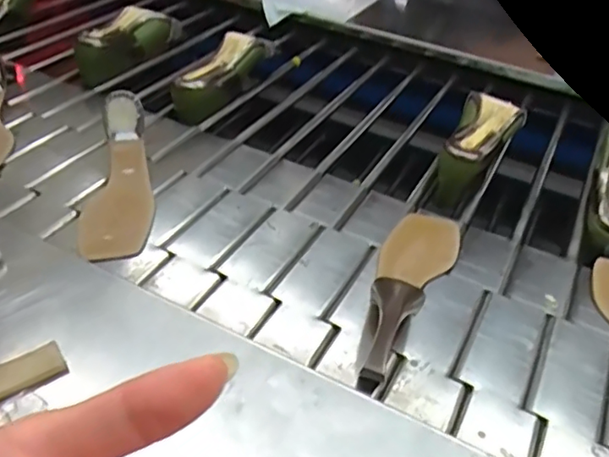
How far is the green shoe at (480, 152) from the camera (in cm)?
77.2
